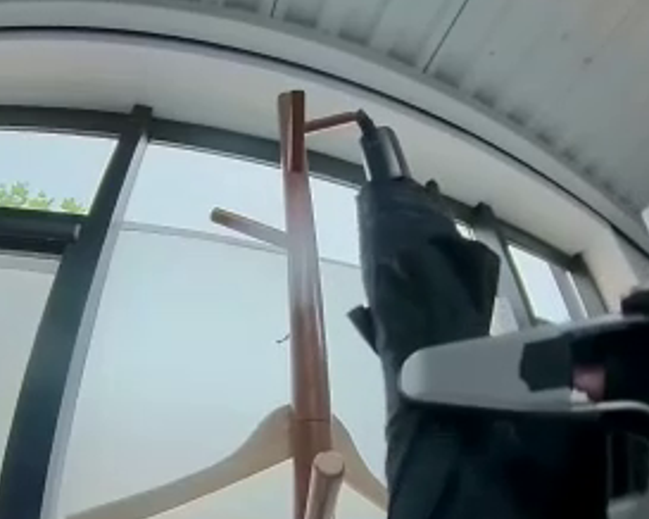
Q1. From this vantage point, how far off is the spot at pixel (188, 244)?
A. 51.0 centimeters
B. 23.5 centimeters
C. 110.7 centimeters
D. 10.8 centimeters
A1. C

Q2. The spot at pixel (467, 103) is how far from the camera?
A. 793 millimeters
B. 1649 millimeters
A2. B

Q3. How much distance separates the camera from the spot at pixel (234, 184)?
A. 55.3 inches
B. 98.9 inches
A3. A

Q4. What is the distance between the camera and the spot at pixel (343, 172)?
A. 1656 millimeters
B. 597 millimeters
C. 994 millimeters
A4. A

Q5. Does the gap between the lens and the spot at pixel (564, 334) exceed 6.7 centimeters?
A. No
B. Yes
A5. B

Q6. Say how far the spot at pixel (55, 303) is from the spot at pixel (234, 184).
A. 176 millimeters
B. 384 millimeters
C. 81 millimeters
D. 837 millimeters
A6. D

